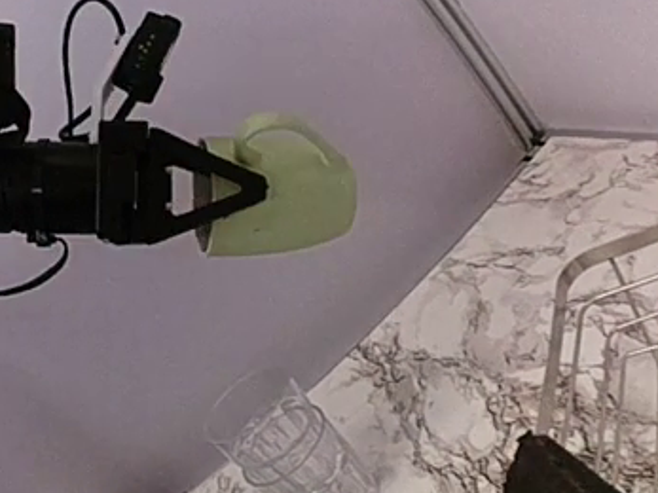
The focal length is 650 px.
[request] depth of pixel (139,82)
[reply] 37.4 centimeters or so.
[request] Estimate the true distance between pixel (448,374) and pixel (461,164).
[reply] My estimate is 33.6 centimeters.
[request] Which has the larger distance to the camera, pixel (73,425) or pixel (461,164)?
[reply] I think pixel (461,164).
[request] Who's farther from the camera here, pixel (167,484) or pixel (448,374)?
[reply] pixel (167,484)
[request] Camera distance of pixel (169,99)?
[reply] It's roughly 69.0 centimeters from the lens.
